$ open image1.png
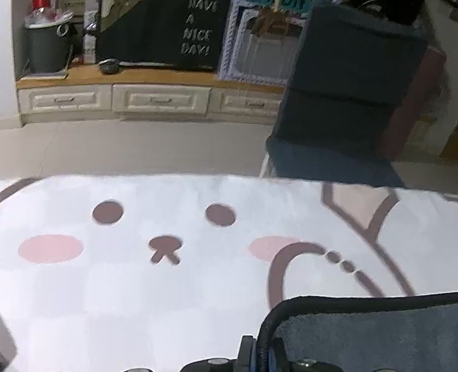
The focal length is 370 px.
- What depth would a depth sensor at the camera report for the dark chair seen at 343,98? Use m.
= 0.969
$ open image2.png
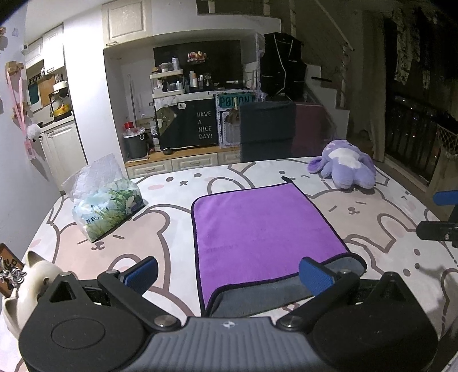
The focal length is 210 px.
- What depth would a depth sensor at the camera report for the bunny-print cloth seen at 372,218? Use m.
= 0.445
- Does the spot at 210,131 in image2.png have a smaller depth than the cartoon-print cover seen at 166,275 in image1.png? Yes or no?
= No.
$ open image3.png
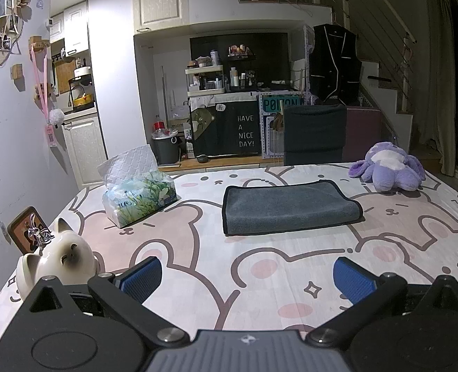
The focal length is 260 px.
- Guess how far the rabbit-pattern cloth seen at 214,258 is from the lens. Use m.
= 0.453
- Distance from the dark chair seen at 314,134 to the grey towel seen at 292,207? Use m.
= 0.932
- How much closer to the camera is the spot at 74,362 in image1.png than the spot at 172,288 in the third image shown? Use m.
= 0.218
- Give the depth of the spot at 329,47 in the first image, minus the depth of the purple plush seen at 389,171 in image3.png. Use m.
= 0.263
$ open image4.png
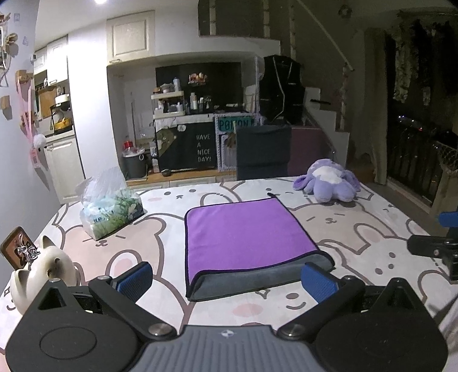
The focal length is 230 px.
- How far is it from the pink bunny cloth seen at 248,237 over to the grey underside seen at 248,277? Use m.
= 0.139
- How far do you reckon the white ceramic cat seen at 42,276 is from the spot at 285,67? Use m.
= 2.306
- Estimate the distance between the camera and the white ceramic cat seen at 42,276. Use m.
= 0.269
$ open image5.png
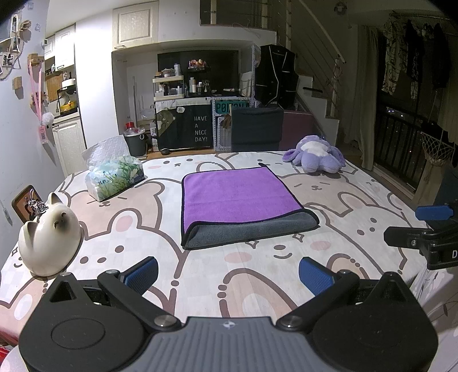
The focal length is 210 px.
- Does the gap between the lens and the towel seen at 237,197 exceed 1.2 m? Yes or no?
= No.
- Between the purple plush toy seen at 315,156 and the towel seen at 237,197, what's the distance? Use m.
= 0.330
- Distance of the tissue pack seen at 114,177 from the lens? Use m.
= 0.536
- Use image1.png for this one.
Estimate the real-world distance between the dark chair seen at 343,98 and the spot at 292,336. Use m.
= 0.917
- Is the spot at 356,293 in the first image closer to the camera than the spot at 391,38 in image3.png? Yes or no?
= Yes.
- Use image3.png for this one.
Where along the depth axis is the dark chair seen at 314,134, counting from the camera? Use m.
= 1.366
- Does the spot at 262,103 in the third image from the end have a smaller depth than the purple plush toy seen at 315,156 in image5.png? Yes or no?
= No.
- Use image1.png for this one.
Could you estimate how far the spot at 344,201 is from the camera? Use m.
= 0.328
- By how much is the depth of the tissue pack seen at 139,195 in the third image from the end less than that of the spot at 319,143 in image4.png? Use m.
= 1.573
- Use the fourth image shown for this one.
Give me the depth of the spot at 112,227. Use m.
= 0.532
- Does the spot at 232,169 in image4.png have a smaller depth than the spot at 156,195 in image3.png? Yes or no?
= No.
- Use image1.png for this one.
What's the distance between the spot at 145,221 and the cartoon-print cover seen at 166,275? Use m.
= 0.052
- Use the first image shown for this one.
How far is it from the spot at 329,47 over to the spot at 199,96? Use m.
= 1.027
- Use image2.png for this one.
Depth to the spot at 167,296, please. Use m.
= 0.318
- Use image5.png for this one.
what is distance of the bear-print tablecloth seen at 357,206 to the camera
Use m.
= 0.522
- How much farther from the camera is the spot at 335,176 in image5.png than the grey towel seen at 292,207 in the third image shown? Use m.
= 0.112
